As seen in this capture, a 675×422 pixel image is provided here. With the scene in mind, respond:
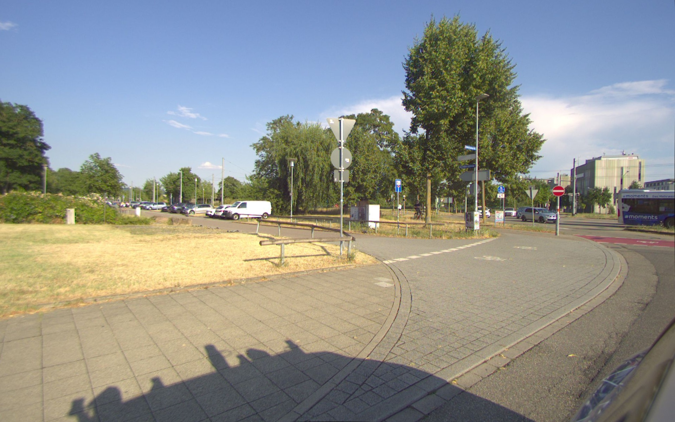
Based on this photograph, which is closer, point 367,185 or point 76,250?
point 76,250

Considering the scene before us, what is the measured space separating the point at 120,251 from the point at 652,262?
553 inches

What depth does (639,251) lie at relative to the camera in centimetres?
1215

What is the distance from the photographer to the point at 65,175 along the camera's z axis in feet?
203

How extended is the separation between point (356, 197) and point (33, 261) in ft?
104

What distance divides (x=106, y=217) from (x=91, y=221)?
30.4 inches

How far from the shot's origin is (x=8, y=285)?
5.12m

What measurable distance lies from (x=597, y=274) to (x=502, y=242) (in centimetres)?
663

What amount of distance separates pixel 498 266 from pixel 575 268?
1.86 metres

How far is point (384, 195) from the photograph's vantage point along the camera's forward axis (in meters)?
73.2

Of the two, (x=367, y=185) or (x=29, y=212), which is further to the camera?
(x=367, y=185)

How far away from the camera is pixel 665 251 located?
12361 millimetres

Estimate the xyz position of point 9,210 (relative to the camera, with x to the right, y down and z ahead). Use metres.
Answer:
(-16.43, 0.18, 17.74)

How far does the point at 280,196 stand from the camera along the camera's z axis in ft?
142

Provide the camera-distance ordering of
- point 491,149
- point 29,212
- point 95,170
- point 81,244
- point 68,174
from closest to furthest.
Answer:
point 81,244 → point 29,212 → point 491,149 → point 95,170 → point 68,174

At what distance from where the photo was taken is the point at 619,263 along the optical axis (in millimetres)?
9420

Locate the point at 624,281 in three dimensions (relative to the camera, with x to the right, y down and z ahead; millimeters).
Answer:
(6065, 1492, 7268)

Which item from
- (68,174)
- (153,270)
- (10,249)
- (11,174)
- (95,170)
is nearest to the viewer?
(153,270)

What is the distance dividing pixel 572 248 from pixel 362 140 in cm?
2803

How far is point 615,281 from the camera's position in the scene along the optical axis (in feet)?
23.7

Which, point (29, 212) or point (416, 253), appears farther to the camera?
point (29, 212)

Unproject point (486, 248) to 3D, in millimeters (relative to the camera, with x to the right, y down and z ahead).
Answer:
(5380, 1385, 12264)

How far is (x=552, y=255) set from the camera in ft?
34.8
